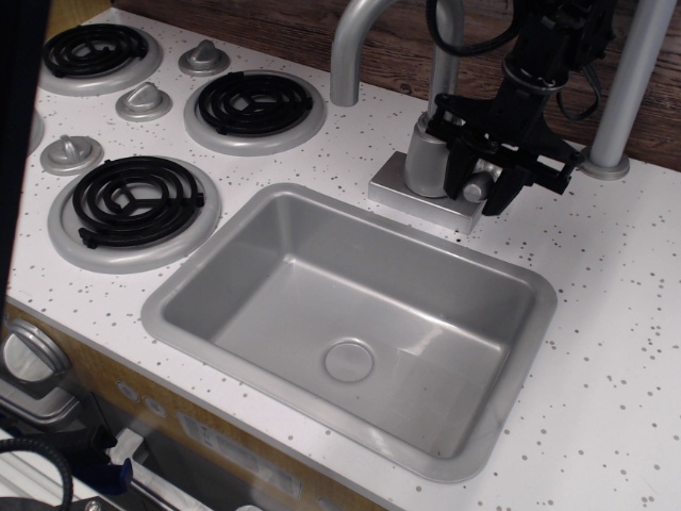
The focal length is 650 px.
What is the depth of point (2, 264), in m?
0.150
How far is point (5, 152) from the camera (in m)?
0.137
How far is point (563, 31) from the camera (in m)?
0.348
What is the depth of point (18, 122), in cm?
13.6
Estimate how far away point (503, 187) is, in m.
0.433
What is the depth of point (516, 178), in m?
0.423
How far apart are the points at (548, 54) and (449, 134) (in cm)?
9.2
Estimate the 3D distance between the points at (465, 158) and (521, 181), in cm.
4.0
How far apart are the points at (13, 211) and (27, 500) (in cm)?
16.5
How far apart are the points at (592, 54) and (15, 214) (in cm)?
33.0
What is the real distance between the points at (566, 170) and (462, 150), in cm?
6.8
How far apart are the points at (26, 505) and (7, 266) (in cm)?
15.2
